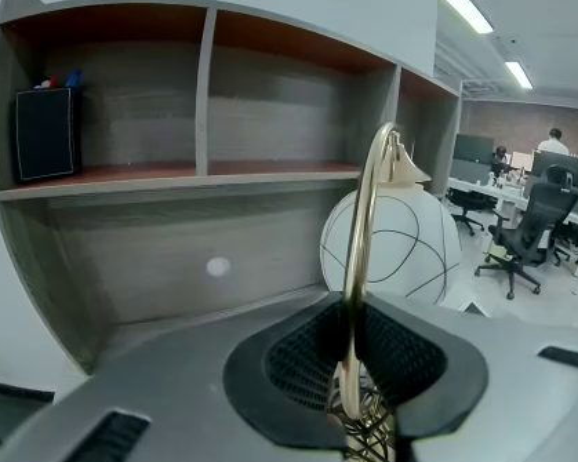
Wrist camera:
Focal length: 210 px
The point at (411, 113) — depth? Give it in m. Its depth is about 0.422 metres.
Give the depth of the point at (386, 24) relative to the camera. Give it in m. Its depth is about 0.303 metres.
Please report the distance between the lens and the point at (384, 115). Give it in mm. I'd say 295 millimetres.
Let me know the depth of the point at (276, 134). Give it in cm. It's about 35.8 centimetres away.
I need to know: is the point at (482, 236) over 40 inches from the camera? yes
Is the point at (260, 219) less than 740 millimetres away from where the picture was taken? yes
